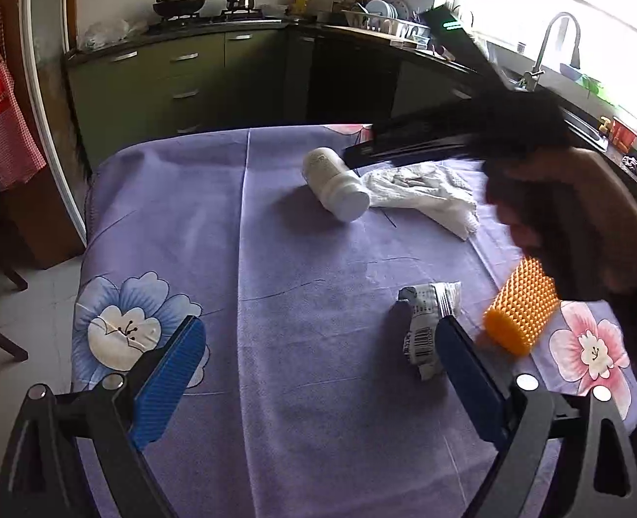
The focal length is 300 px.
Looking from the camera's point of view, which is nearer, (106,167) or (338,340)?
(338,340)

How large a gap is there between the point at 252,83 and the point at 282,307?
171.4 cm

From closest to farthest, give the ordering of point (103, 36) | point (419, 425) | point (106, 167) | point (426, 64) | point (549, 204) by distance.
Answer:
point (549, 204) → point (419, 425) → point (106, 167) → point (426, 64) → point (103, 36)

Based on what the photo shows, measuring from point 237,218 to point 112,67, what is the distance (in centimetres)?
148.2

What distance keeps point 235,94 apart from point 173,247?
1.616 metres

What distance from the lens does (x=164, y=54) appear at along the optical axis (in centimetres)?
113.4

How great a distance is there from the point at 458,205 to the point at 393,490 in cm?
29.5

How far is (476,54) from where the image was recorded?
12.9cm

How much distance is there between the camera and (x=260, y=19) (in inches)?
53.31

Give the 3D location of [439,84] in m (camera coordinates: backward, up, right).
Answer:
(-0.880, 0.609, 0.432)

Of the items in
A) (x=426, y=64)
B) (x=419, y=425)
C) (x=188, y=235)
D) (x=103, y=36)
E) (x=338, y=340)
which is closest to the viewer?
(x=419, y=425)

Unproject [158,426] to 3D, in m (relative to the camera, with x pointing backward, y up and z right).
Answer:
(-0.073, -0.052, -0.049)

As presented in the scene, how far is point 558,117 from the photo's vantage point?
0.347 feet

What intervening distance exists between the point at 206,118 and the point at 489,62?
1.735m

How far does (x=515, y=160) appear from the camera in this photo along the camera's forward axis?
0.486 feet

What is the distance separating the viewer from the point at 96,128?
46.06 inches

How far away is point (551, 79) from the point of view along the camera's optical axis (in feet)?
2.877

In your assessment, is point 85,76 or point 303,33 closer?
point 85,76

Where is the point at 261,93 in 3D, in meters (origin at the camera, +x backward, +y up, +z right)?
(-1.607, 0.994, -0.346)

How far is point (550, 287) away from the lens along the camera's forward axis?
0.238 meters

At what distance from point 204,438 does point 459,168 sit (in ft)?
1.549

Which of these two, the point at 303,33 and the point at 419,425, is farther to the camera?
the point at 303,33

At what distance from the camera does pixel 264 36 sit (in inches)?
53.28
